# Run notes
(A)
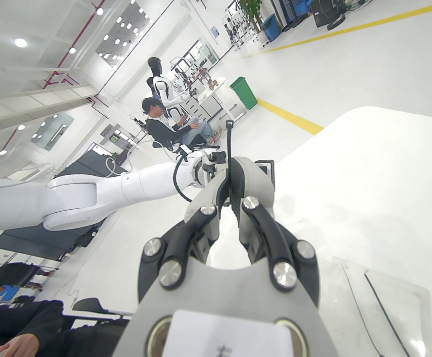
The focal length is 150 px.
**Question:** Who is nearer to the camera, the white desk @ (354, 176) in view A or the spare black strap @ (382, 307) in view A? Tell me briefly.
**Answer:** The spare black strap.

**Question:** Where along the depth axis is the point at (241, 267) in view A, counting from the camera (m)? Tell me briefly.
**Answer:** Approximately 0.35 meters.

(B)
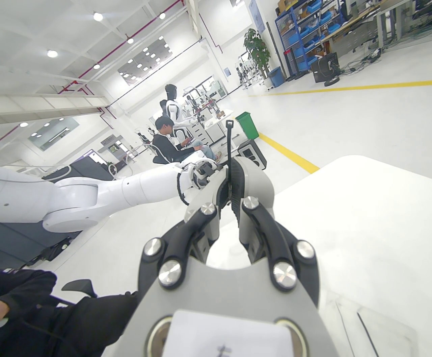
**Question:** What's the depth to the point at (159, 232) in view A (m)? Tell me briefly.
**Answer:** The depth is 2.06 meters.

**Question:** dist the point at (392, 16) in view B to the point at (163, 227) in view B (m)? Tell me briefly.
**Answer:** Straight line: 5.09 meters.

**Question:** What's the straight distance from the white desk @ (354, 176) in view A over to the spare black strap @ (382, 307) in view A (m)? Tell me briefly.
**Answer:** Just about 0.22 meters.

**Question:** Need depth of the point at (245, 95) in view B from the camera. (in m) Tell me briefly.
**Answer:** Its depth is about 5.56 meters.

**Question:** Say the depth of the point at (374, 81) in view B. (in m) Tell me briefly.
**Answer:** It's about 2.14 meters away.

